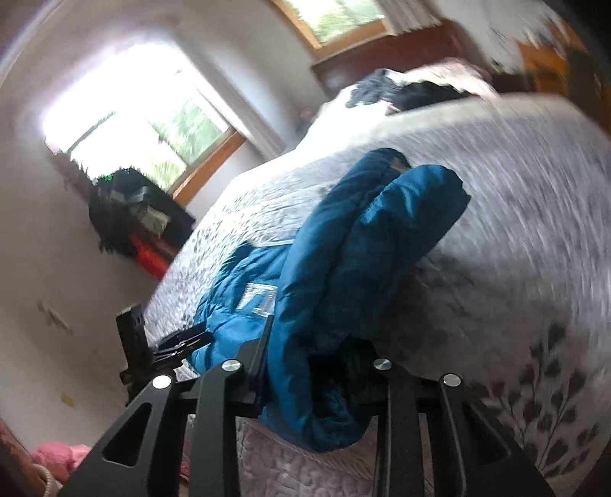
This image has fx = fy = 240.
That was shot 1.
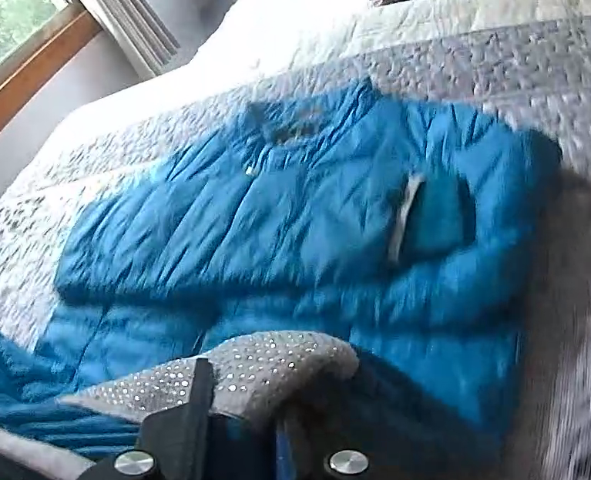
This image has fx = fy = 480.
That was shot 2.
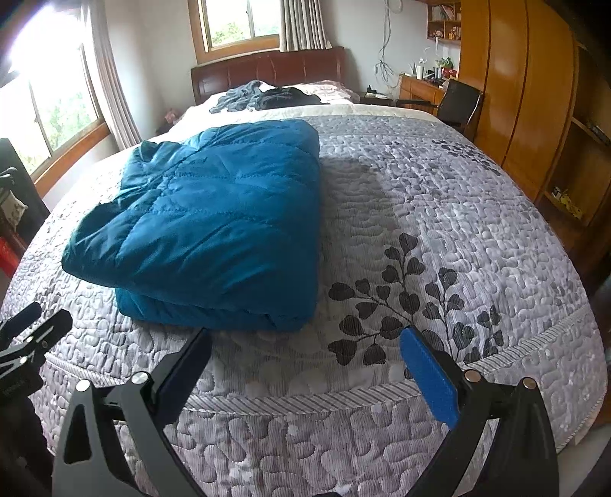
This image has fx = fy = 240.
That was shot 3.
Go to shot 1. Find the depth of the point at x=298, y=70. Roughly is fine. 224 cm
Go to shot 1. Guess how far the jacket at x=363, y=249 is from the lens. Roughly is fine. 10 cm
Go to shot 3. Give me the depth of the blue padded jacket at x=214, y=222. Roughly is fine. 16 cm
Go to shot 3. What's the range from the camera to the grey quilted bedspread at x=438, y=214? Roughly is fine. 31 cm
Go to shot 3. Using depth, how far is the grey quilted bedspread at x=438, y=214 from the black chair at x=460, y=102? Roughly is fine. 175 cm
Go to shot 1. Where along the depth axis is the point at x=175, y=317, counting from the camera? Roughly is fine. 59 cm
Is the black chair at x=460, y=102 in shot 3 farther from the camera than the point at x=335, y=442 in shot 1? yes
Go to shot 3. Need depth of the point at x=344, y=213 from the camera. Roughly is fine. 31 cm
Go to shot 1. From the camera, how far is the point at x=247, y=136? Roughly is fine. 203 cm
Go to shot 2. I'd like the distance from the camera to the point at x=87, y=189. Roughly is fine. 71 cm
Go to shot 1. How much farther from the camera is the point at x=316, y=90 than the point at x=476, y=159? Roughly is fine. 209 cm
